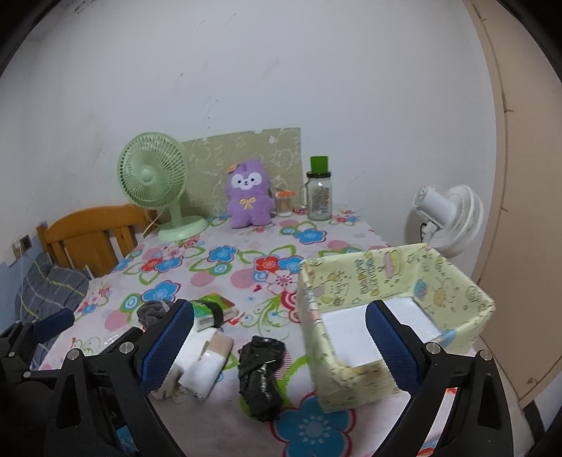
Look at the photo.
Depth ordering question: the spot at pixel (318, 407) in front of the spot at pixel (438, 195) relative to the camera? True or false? True
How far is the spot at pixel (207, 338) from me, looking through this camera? From the lens, the spot at pixel (207, 338) is about 25.1 cm away.
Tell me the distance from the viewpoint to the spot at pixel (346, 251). The spot at pixel (346, 251) has a depth from the camera of 45.8 cm.
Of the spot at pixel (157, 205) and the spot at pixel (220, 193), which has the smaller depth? Of the spot at pixel (157, 205) and the spot at pixel (220, 193), the camera is closer to the spot at pixel (157, 205).
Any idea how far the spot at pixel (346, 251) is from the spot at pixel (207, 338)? distance from the spot at pixel (346, 251) to the spot at pixel (207, 338) is roughly 33.5 cm
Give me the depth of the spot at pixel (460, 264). The estimated depth of the spot at pixel (460, 264) from the camera is 89.8 cm.
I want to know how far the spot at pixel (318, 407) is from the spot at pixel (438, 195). distance from the spot at pixel (318, 407) to the spot at pixel (438, 195) is roughly 73.3 cm
